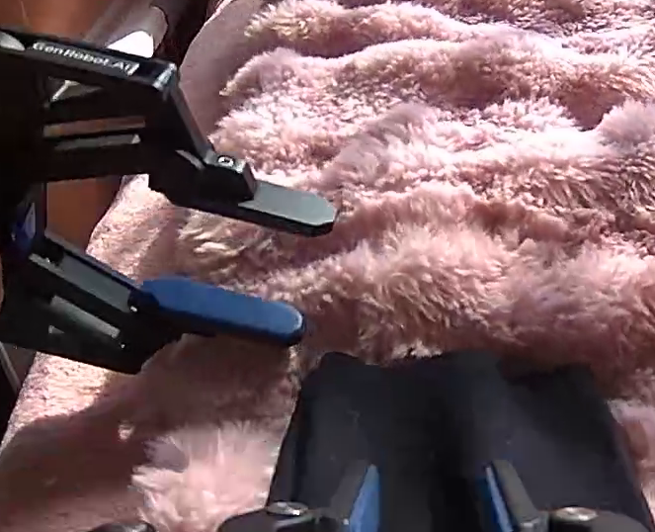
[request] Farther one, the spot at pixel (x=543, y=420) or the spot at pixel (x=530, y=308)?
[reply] The spot at pixel (x=530, y=308)
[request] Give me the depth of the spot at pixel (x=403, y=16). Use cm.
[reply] About 44.8 cm
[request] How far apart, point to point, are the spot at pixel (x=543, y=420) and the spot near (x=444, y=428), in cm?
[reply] About 3.4 cm
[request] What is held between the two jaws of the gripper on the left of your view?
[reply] Nothing is held between its two jaws.
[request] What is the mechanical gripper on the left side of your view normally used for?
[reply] Grasping and picking up objects
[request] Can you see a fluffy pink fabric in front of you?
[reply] Yes, a fluffy pink fabric covers much of the view.
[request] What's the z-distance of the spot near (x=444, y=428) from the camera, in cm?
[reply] About 23.6 cm
